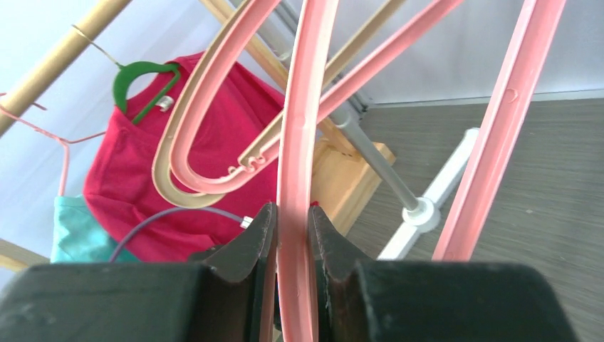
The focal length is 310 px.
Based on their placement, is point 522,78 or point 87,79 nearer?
point 522,78

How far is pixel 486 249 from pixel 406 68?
42.9 cm

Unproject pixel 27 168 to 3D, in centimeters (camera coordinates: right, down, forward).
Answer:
(-47.5, -1.1, 53.4)

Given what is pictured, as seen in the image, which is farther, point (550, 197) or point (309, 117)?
point (550, 197)

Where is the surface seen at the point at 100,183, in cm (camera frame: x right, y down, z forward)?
(-27.1, 1.2, 41.8)

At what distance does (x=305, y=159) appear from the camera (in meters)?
0.130

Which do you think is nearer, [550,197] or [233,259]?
[233,259]

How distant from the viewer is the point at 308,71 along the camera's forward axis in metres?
0.126

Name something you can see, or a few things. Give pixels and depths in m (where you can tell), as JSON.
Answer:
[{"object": "held hanger", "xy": [295, 142]}, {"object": "red cloth", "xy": [214, 142], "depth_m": 0.563}, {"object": "beige hanger", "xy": [165, 167]}, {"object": "green hanger", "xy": [138, 75]}]

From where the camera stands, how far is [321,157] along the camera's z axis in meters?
0.838

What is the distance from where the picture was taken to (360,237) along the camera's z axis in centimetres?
61.1

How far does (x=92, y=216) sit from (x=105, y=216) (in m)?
0.021

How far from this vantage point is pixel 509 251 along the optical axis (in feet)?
1.373

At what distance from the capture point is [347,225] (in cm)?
63.5

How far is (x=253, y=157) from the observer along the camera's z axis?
0.295 m

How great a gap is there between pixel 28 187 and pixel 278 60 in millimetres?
506

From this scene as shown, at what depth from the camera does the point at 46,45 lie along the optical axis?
523mm
